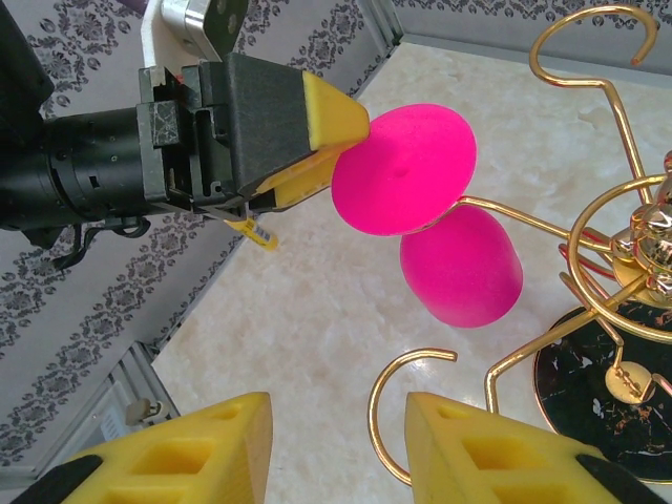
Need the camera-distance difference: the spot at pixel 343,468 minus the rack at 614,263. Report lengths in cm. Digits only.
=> 30.1
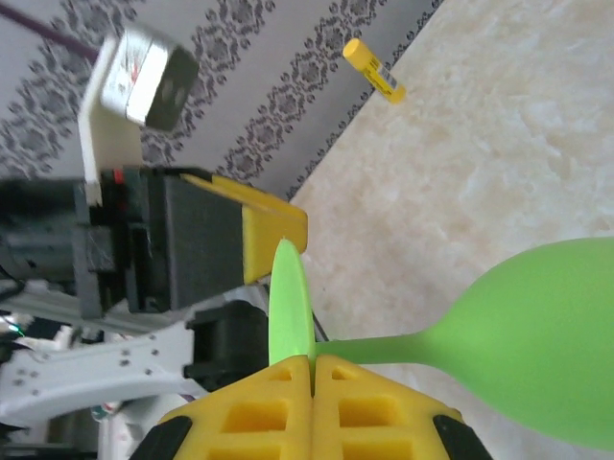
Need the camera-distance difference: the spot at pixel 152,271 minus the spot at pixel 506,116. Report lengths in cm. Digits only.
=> -21.3
